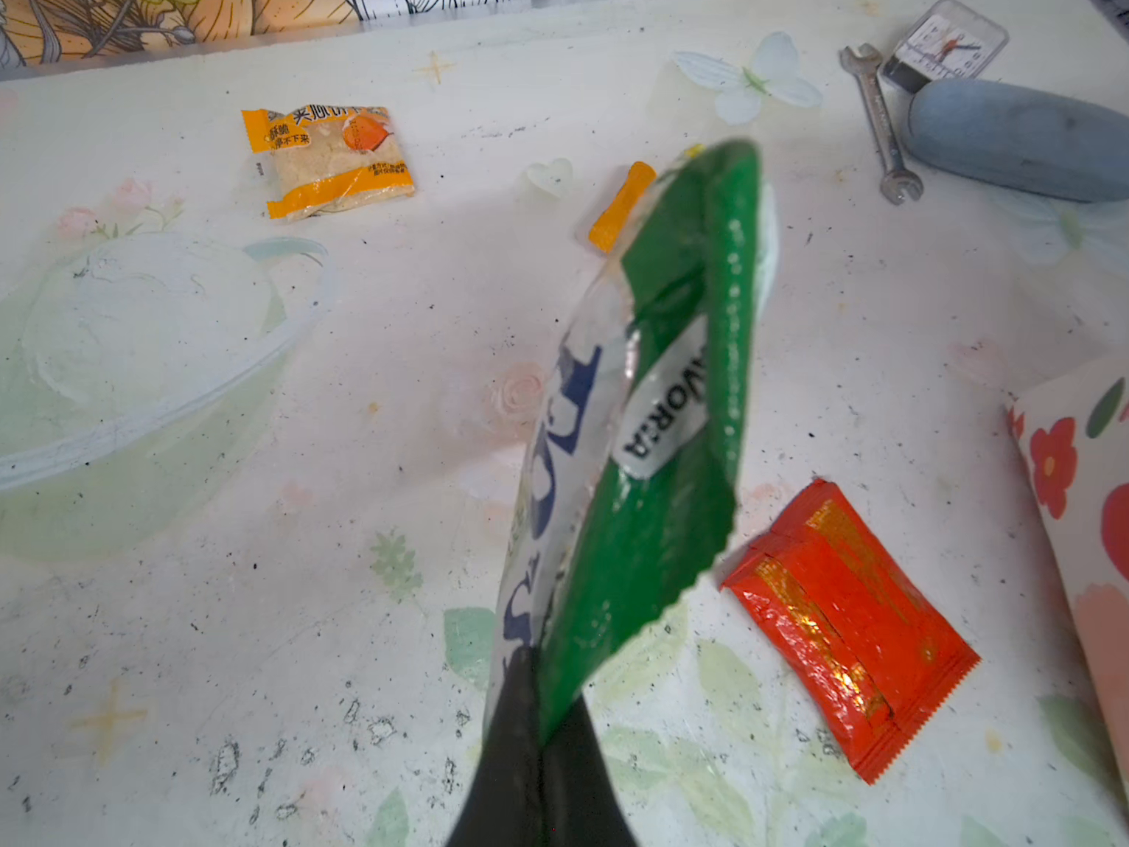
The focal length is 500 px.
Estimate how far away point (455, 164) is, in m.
0.356
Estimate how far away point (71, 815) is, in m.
0.217
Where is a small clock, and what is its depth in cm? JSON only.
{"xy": [955, 42], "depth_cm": 37.5}
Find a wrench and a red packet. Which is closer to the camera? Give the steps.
Wrench: pixel (901, 186), depth ≈ 35.4 cm
Red packet: pixel (872, 646), depth ≈ 23.7 cm
Compare the depths: 23.7 < 35.4
Answer: red packet
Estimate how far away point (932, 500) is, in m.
0.275
